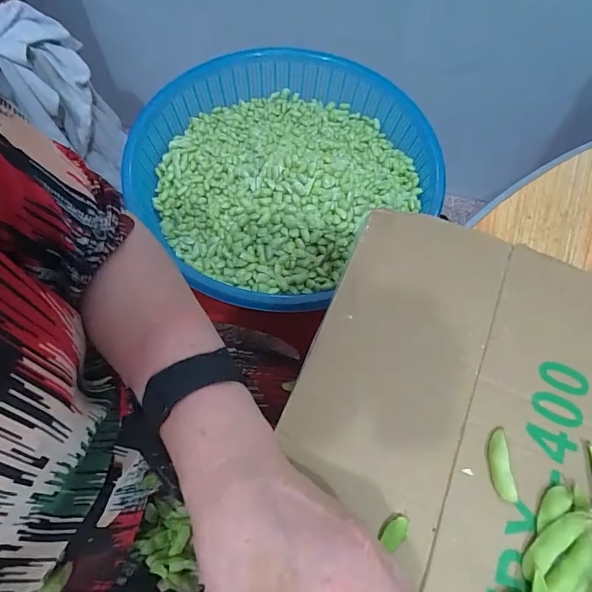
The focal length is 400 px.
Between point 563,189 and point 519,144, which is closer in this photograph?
point 563,189

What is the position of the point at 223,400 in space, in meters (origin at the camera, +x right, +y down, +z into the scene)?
(-0.043, 0.061, 0.237)

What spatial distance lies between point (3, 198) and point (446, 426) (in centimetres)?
29.4

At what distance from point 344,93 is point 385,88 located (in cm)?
9.8

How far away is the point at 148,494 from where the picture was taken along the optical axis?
422 mm

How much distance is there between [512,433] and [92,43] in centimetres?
128.8

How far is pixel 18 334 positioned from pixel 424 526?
260 millimetres

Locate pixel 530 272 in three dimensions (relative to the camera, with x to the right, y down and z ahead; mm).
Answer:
(183, -18, 316)

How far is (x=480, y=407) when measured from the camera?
0.916 ft

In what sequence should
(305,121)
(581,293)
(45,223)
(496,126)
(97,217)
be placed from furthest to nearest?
(496,126) > (305,121) > (581,293) > (97,217) > (45,223)

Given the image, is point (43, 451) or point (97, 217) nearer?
point (43, 451)

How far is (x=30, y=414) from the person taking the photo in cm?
21.5

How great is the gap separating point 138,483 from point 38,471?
183 mm

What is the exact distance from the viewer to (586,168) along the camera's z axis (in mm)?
370

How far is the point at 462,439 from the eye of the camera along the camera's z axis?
0.885ft

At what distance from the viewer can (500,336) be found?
29.7 cm

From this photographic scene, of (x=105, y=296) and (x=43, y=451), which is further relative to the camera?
(x=105, y=296)

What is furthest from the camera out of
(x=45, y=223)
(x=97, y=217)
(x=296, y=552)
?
(x=97, y=217)

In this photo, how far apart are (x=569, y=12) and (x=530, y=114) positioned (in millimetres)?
325

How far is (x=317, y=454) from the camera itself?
0.863 ft

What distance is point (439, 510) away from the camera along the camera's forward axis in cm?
25.5

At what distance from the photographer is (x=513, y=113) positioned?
1.055 meters

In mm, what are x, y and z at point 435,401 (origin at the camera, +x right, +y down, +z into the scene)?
(96, 73, 279)
